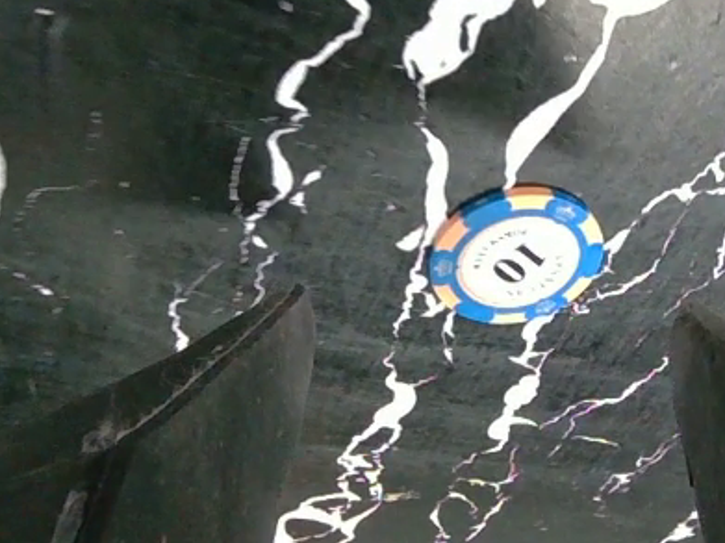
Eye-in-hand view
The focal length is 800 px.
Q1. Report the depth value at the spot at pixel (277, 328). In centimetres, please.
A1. 13.0cm or so.

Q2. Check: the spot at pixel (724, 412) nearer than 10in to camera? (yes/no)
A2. yes

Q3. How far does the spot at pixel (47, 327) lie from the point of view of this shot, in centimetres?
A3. I'd say 18.7cm.

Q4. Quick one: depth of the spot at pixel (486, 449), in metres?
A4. Approximately 0.235m.

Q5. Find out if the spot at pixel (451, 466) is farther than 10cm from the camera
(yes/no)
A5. yes

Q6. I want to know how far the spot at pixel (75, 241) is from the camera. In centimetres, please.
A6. It's about 17.0cm away.

